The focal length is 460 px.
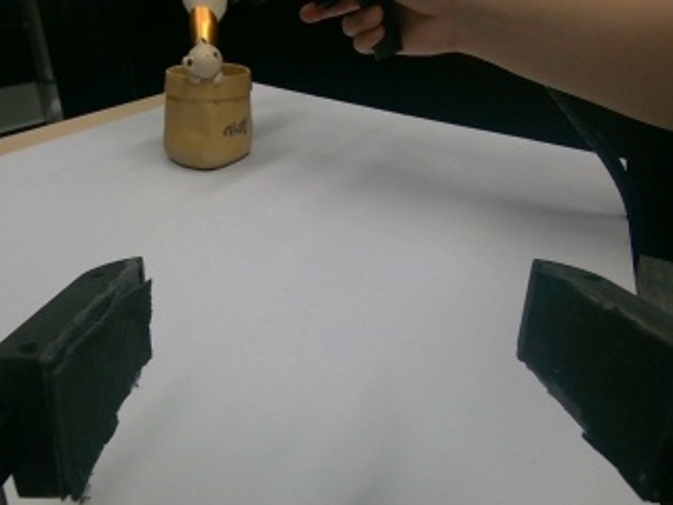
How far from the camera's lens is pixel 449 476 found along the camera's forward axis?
188 mm

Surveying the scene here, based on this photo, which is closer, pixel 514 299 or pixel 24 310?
pixel 24 310

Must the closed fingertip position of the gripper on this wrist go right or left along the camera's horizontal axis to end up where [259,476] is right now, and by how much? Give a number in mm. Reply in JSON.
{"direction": "left", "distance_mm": 29}

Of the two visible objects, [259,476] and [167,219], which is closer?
[259,476]

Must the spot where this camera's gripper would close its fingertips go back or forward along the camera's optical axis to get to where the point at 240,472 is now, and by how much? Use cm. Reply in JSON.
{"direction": "forward", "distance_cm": 6.2}

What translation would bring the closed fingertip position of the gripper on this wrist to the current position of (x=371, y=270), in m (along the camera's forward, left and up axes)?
(0.187, -0.023, -0.004)

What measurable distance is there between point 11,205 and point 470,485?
0.343m

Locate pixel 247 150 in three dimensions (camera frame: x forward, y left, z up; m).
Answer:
(0.426, 0.085, 0.096)

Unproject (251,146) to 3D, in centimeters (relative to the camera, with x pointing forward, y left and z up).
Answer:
(43.3, 8.3, 10.2)

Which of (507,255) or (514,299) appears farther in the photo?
(507,255)

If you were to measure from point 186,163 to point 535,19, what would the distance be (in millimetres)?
292

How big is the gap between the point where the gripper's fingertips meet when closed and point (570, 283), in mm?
51

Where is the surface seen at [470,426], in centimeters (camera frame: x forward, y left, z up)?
(21.0, -5.9, -7.8)

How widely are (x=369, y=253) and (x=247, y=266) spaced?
3.32 inches

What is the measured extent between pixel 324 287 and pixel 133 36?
1.610m

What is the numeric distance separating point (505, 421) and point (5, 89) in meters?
1.820

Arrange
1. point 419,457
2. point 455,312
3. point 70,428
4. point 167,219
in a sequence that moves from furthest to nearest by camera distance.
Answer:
point 167,219 > point 455,312 > point 419,457 > point 70,428

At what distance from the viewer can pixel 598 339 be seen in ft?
0.262

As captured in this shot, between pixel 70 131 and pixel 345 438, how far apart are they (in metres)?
0.456

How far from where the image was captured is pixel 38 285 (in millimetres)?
248

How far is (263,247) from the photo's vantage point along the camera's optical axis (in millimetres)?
308

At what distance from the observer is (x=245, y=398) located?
0.670ft

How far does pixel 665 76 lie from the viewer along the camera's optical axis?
0.327m

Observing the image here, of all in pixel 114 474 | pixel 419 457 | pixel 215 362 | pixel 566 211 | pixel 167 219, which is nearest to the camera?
pixel 114 474

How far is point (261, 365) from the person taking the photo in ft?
0.728

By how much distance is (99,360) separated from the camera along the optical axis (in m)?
0.071

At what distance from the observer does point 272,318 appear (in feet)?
0.821
